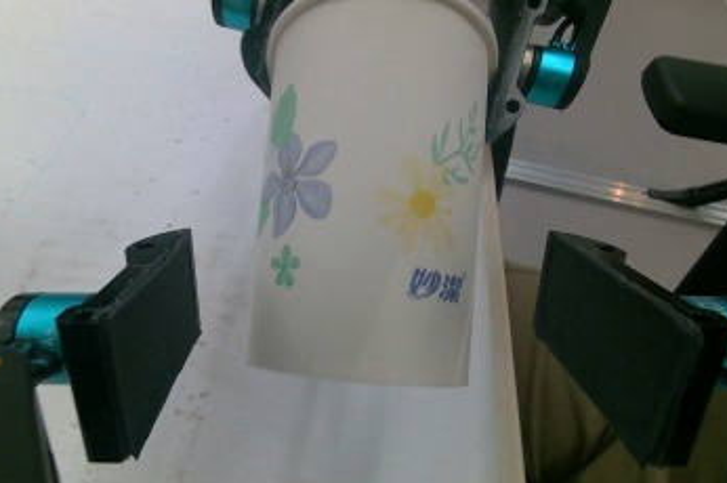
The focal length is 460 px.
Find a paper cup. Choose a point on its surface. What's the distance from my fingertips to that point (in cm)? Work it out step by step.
Where the fingertips would meet: pixel (364, 281), depth ≈ 11.4 cm
Paper cup: pixel (383, 64), depth ≈ 9.3 cm
Forward = object depth - fingertip depth = 9.3 - 11.4 = -2.1 cm
Right of the fingertips ≈ 0.2 cm
Down from the fingertips ≈ -4.6 cm
Total distance = sqrt(forward^2 + right^2 + down^2) = sqrt((-2.1)^2 + 0.2^2 + (-4.6)^2) = 5.1 cm
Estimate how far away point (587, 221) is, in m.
1.103
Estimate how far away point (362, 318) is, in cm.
9.0
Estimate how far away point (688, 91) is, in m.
0.320
